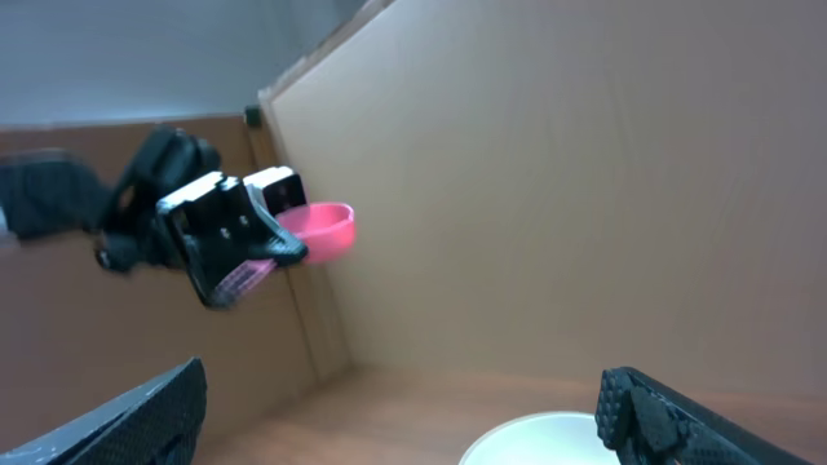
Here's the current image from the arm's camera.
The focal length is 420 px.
Can you tell me whether moving the gripper 10 centimetres forward would bring its fingertips beyond the pink scoop at pixel 331,233? Answer yes or no.
Answer: no
down or up in the image to bring the gripper closer to the white bowl at pixel 544,438?
Answer: down
Is the pink scoop at pixel 331,233 to the left or right of the white bowl at pixel 544,438 in the image?
Answer: left
Would the fingertips end up short of the white bowl at pixel 544,438 if the gripper moved forward exactly 50 centimetres? Answer yes or no.
Answer: no
Which is it in the photo: is the white bowl at pixel 544,438 up or down from the pink scoop at pixel 331,233?
Answer: down
